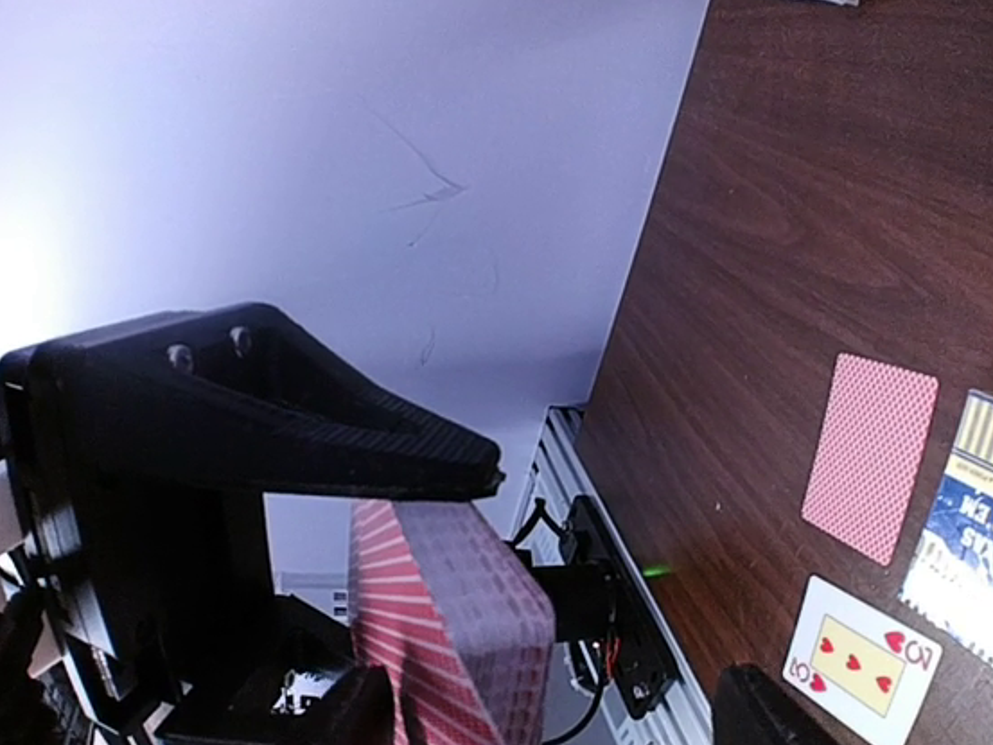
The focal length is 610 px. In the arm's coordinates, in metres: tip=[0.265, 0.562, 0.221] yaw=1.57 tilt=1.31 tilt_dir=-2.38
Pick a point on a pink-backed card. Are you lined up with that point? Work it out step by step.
Pink-backed card: pixel (880, 408)
Going straight down, the gripper lands at: (553, 702)
Error right in the image ≈ -0.076 m (measured in the arm's xy plane; from this camera angle, the point appears right of the landing spot)
Error up in the image ≈ 0.092 m
Image right, in the arm's axes = (cos(yaw), sin(yaw)) = (cos(1.57), sin(1.57)) = (0.001, 1.000)
Image up, in the arm's axes = (-sin(yaw), cos(yaw)) = (-1.000, 0.001)
Move = error right × image right + error up × image up = -0.076 × (0.001, 1.000) + 0.092 × (-1.000, 0.001) = (-0.092, -0.076) m
New position = tip + move = (0.265, 0.562) + (-0.092, -0.076) = (0.173, 0.486) m
Length of the move = √((-0.092)² + (-0.076)²) = 0.119 m
Lined up (within 0.02 m)? 0.119 ≥ 0.02, so no
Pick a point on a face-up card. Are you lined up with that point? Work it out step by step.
Face-up card: pixel (864, 666)
Going straight down, the gripper lands at: (553, 702)
Error right in the image ≈ -0.105 m (measured in the arm's xy plane; from this camera angle, the point appears right of the landing spot)
Error up in the image ≈ -0.028 m (measured in the arm's xy plane; from this camera angle, the point appears above the landing spot)
Image right, in the arm's axes = (cos(yaw), sin(yaw)) = (cos(1.57), sin(1.57)) = (0.001, 1.000)
Image up, in the arm's axes = (-sin(yaw), cos(yaw)) = (-1.000, 0.001)
Move = error right × image right + error up × image up = -0.105 × (0.001, 1.000) + (-0.028) × (-1.000, 0.001) = (0.028, -0.105) m
New position = tip + move = (0.265, 0.562) + (0.028, -0.105) = (0.293, 0.457) m
Length of the move = √(0.028² + (-0.105)²) = 0.109 m
Lined up (within 0.02 m)? 0.109 ≥ 0.02, so no
